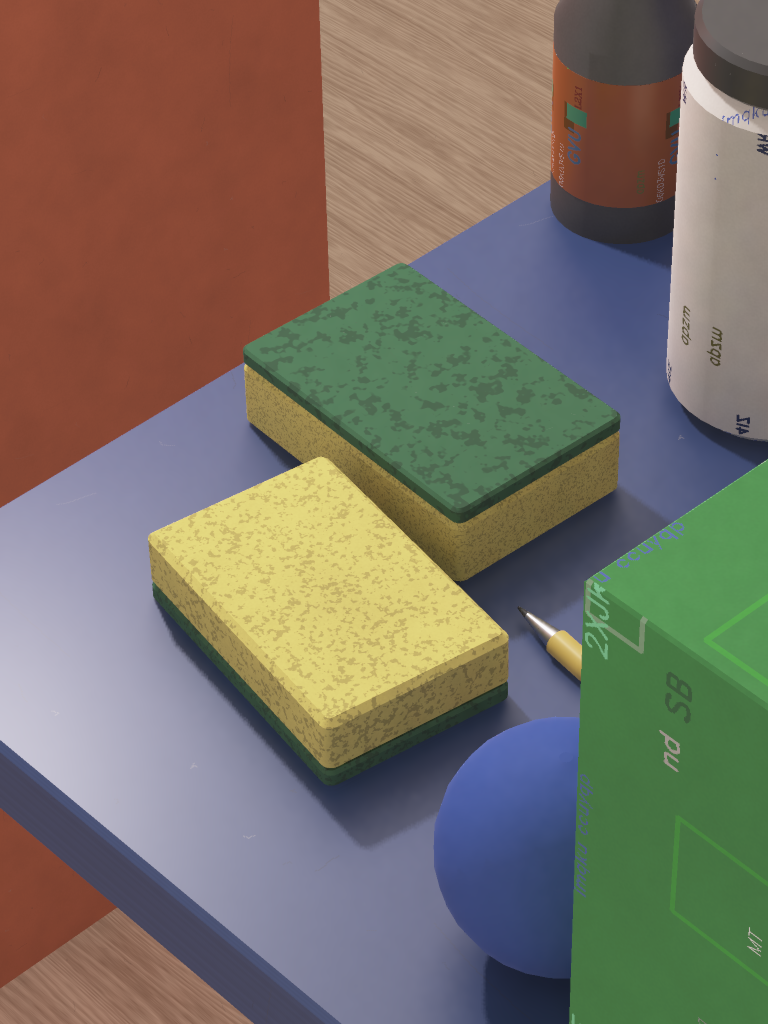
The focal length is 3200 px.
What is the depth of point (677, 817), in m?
0.673
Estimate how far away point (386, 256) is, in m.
2.210
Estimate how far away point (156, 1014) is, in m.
1.719
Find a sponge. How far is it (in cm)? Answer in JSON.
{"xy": [329, 619], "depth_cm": 89.4}
